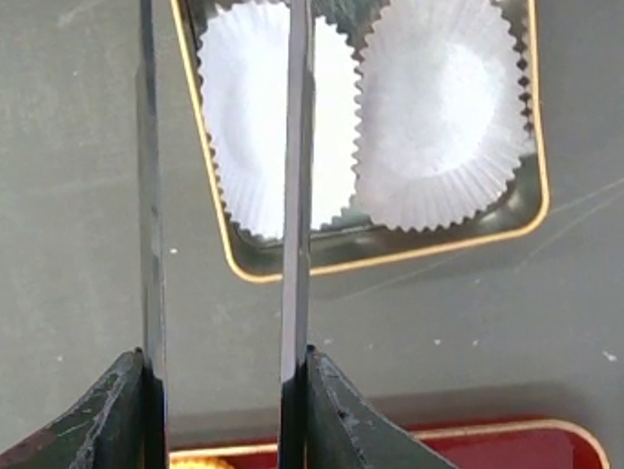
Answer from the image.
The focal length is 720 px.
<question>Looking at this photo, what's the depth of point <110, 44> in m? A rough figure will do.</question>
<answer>0.28 meters.</answer>
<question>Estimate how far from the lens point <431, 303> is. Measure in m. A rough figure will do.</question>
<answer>0.32 meters.</answer>
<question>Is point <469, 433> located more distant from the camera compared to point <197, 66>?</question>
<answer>Yes.</answer>
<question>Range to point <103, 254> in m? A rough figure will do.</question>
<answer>0.30 meters.</answer>
